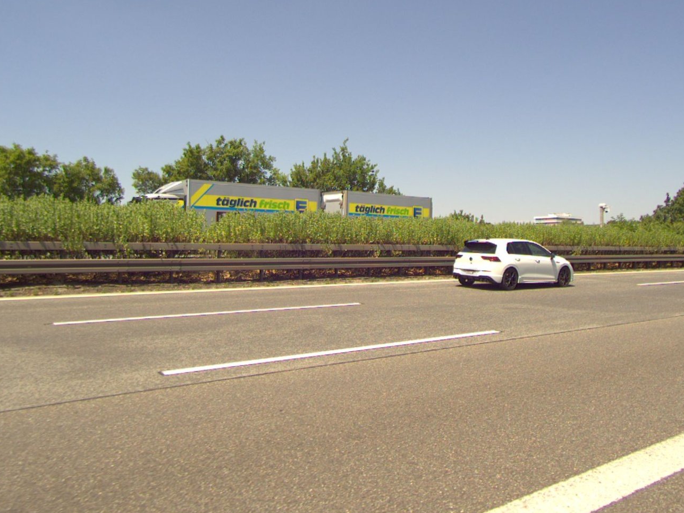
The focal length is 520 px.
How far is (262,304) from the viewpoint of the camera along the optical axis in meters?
10.2

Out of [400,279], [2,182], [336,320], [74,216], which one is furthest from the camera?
[2,182]

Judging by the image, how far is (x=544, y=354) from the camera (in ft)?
21.9

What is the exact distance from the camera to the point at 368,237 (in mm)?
17820

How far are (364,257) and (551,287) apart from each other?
565cm

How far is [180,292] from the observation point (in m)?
11.7

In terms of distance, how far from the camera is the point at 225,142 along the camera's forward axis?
37.7 meters

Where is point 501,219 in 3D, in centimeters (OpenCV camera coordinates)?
(714, -161, 2380)

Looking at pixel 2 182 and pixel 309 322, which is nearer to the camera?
pixel 309 322

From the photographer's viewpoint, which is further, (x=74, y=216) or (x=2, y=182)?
(x=2, y=182)

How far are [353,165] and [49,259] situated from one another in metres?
35.6

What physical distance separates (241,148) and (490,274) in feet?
87.5

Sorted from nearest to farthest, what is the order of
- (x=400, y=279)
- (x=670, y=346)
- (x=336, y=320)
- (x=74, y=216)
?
1. (x=670, y=346)
2. (x=336, y=320)
3. (x=74, y=216)
4. (x=400, y=279)

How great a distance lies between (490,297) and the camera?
12364 millimetres

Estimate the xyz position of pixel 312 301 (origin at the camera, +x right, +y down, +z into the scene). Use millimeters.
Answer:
(-628, 883, 10846)

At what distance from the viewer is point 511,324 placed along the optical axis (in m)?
8.90

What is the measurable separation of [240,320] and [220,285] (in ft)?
16.7

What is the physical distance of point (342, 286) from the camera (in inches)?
544

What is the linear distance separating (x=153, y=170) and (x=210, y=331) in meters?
31.5

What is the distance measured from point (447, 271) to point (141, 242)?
7.99m

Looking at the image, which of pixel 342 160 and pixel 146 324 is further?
pixel 342 160

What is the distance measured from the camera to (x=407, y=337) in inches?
297

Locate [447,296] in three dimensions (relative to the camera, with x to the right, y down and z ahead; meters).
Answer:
(2.45, 0.89, 12.40)
